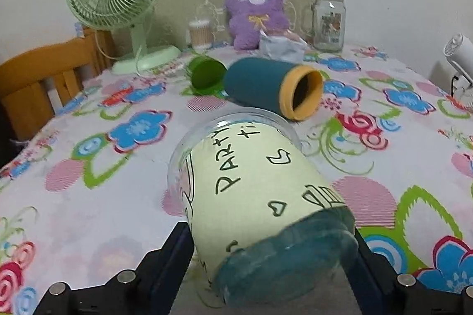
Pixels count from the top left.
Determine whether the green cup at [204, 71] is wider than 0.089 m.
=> no
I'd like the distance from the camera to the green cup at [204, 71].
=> about 33.1 cm
